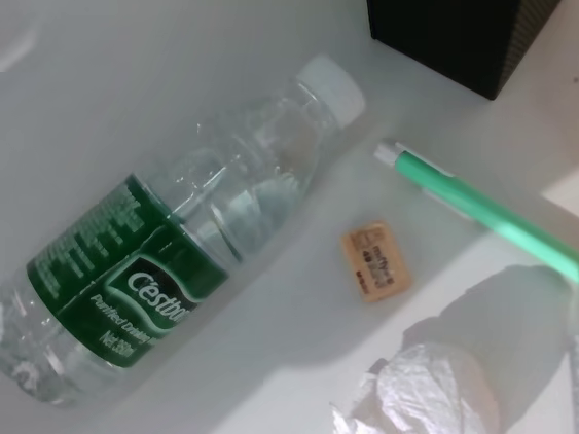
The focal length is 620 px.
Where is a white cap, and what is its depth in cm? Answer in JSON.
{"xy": [325, 79], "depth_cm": 27.7}
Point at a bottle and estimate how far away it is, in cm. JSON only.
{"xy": [134, 266], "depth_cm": 24.3}
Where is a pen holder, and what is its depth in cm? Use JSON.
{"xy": [463, 6], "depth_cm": 25.7}
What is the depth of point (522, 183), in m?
0.293
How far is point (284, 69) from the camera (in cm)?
32.7
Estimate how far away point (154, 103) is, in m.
0.329
